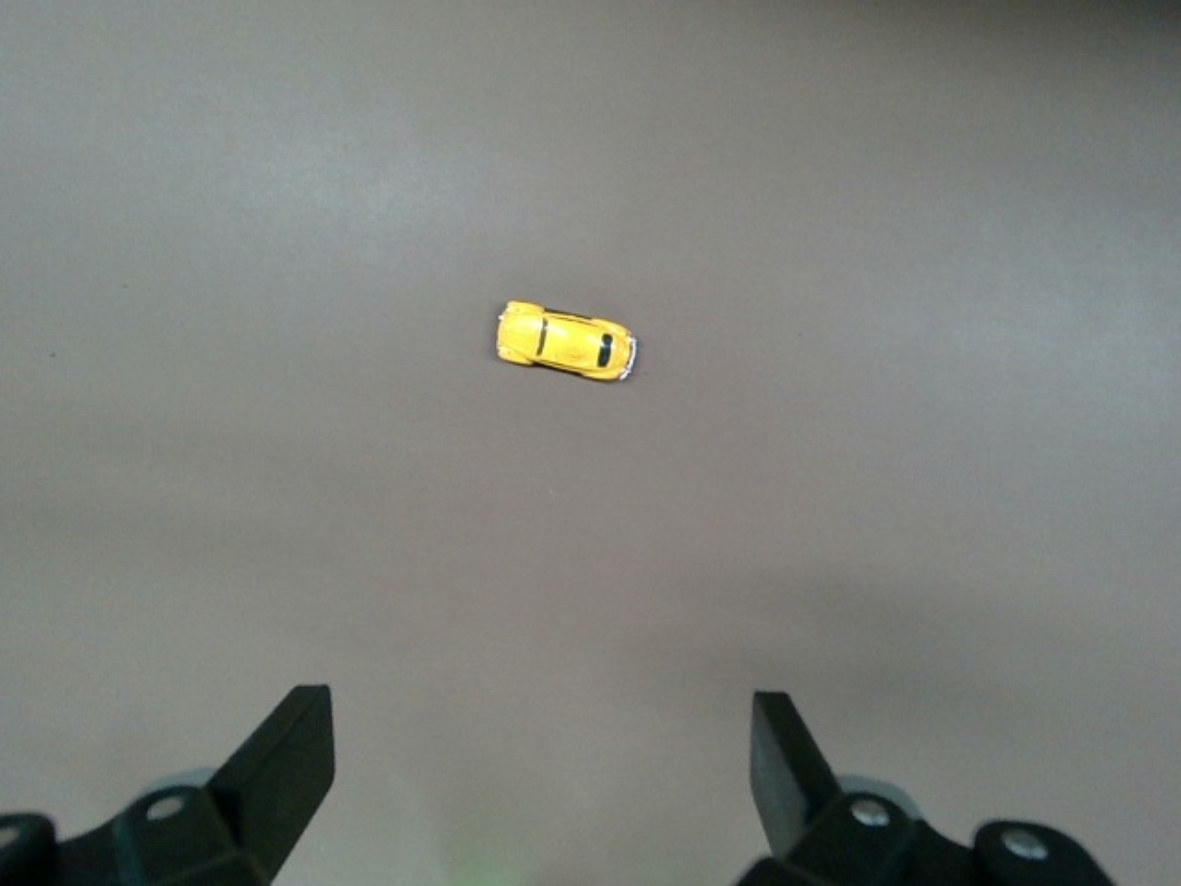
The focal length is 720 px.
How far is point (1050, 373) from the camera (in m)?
0.582
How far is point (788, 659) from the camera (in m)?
0.619
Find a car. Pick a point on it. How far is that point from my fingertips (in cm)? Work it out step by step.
Where the fingertips would meet: pixel (548, 705), depth ≈ 16.4 cm
Car: pixel (565, 342), depth ≈ 54.7 cm
Forward = object depth − fingertip depth = 54.7 − 16.4 = 38.3 cm
Right of the fingertips ≈ -1.2 cm
Down from the fingertips ≈ -13.9 cm
Distance = √(forward² + right² + down²) = √(38.3² + (-1.2)² + (-13.9)²) = 40.8 cm
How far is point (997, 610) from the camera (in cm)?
60.8
